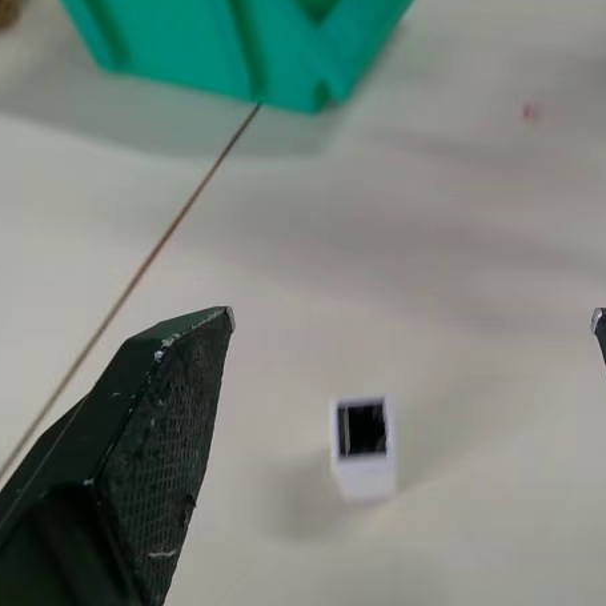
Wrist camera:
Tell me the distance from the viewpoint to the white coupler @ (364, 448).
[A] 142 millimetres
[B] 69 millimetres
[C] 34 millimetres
[A]
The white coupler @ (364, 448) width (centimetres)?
1.6 centimetres.
